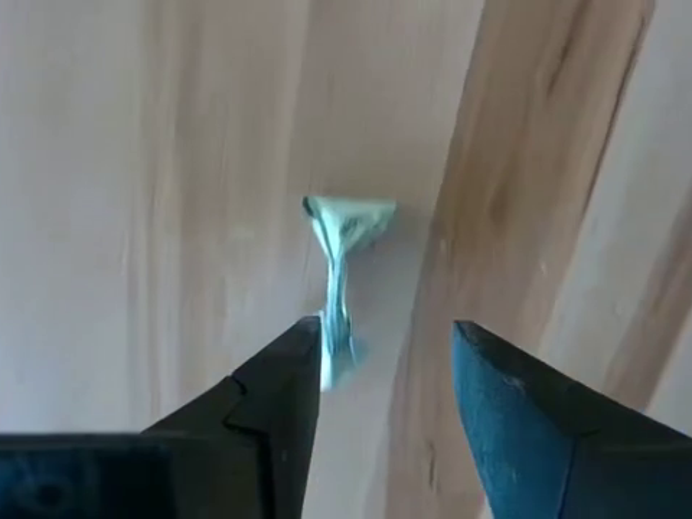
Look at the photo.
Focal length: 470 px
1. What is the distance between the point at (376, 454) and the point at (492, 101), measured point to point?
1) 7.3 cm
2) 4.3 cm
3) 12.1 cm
3) 12.1 cm
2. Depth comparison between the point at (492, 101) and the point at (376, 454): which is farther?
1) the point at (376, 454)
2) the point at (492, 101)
1) the point at (376, 454)
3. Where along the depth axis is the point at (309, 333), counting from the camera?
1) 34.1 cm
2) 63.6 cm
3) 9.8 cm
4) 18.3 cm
3) 9.8 cm
